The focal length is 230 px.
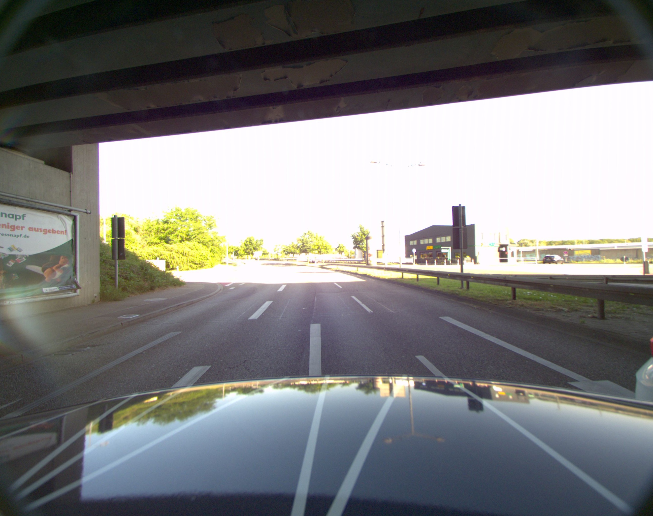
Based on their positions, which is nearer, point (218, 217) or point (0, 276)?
point (0, 276)

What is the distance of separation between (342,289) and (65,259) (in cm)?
1071

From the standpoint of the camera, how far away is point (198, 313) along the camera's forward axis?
807 cm

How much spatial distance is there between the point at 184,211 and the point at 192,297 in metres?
50.9

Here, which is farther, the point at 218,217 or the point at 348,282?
the point at 218,217

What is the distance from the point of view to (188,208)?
186ft

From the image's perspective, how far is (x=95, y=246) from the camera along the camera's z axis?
27.4 feet

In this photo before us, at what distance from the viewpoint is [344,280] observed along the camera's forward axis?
712 inches

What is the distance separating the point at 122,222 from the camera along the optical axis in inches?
384

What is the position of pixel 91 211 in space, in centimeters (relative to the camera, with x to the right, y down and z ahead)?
(-842, -174, 817)

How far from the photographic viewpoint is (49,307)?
6.91 metres

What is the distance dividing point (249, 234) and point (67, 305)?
2084 inches

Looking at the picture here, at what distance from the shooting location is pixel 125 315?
7087 millimetres

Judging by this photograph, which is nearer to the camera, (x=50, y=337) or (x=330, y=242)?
(x=50, y=337)

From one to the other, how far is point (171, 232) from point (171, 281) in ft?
159

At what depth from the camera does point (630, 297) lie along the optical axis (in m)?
3.89

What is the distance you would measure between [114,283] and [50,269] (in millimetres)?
2856

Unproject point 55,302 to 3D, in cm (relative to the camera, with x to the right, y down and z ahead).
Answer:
(-826, 128, 695)

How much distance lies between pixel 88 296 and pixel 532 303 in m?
14.5

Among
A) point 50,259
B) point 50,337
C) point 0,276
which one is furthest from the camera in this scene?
point 50,259

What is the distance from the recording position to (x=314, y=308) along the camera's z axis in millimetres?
8056

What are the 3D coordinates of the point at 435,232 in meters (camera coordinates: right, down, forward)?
(22.96, -5.90, 48.92)

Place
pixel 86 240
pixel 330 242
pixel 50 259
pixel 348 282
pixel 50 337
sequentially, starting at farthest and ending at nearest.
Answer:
pixel 330 242
pixel 348 282
pixel 86 240
pixel 50 259
pixel 50 337
